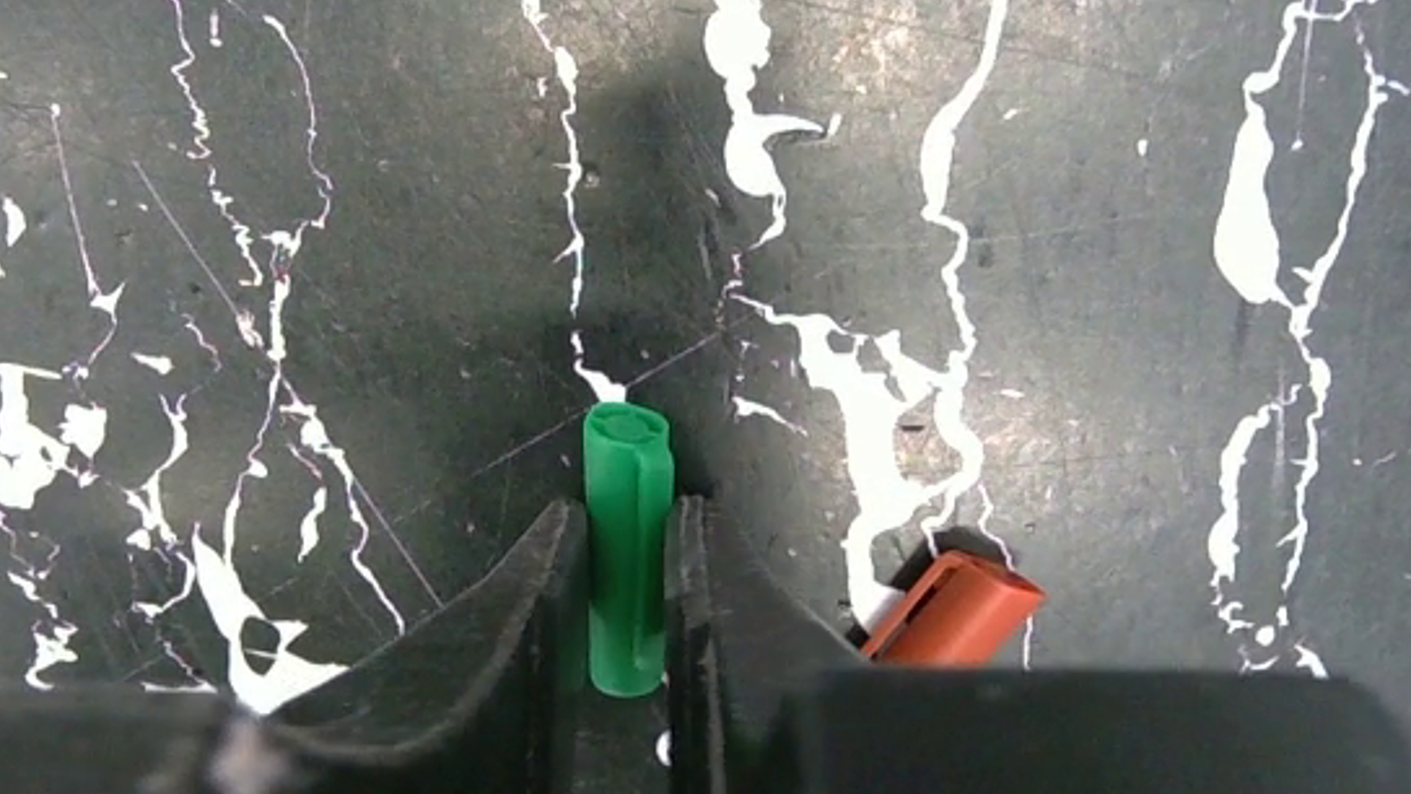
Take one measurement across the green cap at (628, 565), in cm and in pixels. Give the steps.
True size ≈ 4.3 cm
Edge pixels: (628, 406), (628, 696)
Apparent size = 696 - 406 = 290 px
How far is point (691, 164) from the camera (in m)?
0.138
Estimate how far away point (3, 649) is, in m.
0.158
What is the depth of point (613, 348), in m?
0.145
